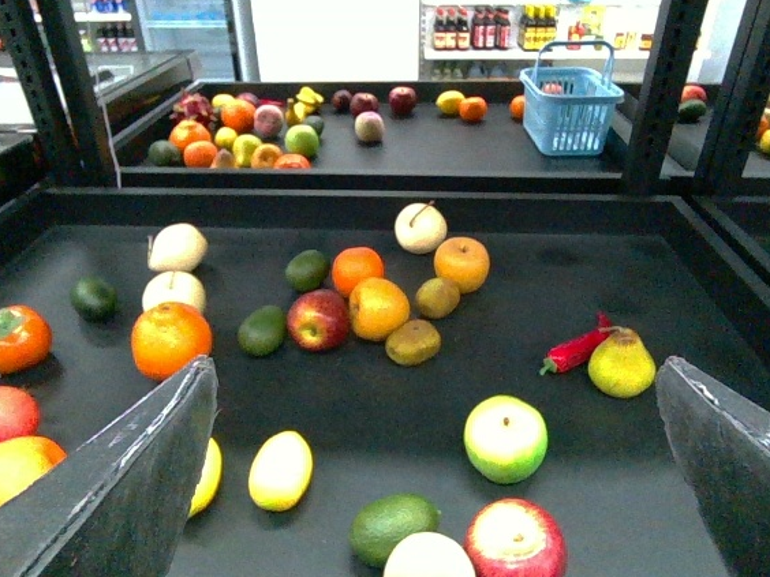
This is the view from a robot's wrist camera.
Quick one: depth of the green apple at pixel [504, 430], in centimetres? 53.7
The blue basket at pixel [568, 120] from the lemon at pixel [449, 100], distance, in centimetres? 42.6
How far should the jaws open to grab the green apple at pixel [504, 430], in centimetres? 8.2
I want to know how far the red chilli at pixel [568, 355] is from the camera. [centimetres] 68.4
